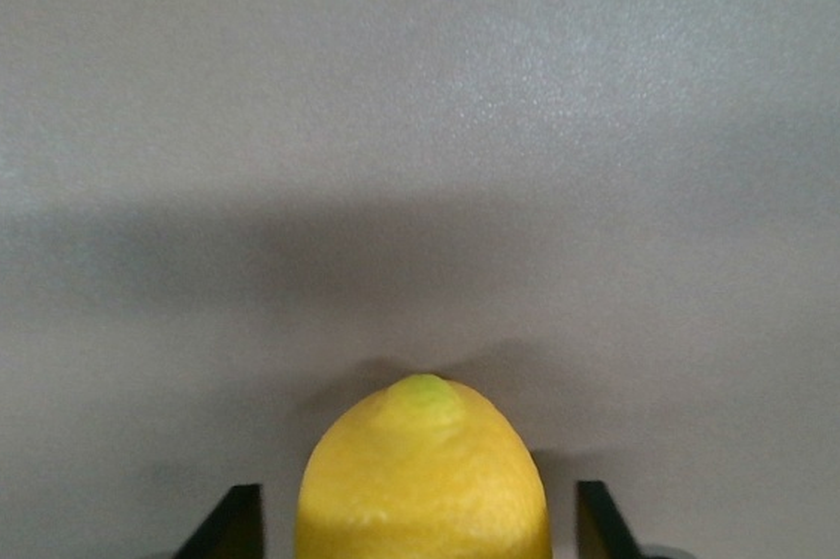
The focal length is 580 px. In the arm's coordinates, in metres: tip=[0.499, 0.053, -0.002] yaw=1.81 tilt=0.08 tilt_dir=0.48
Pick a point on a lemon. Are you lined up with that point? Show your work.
Lemon: pixel (421, 526)
Spot straight below the gripper: (419, 497)
Offset right in the picture ≈ 0.003 m
Offset up in the picture ≈ 0.019 m (as if seen from straight overhead; perspective puts the point's pixel below the landing spot)
Picture right, in the arm's axes = (cos(yaw), sin(yaw)) = (cos(1.81), sin(1.81)) = (-0.237, 0.972)
Picture up, in the arm's axes = (-sin(yaw), cos(yaw)) = (-0.972, -0.237)
Move = offset right · picture right + offset up · picture up = 0.003 · (-0.237, 0.972) + 0.019 · (-0.972, -0.237) = (-0.019, -0.002) m
Target = tip + move = (0.499, 0.053) + (-0.019, -0.002) = (0.480, 0.051) m
Distance to move = √((-0.019)² + (-0.002)²) = 0.019 m
Lined up (within 0.02 m)? 0.019 < 0.02, so yes
